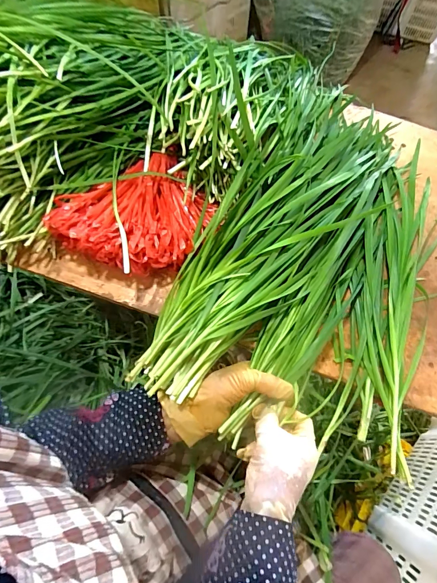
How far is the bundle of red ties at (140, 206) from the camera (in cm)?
41.9
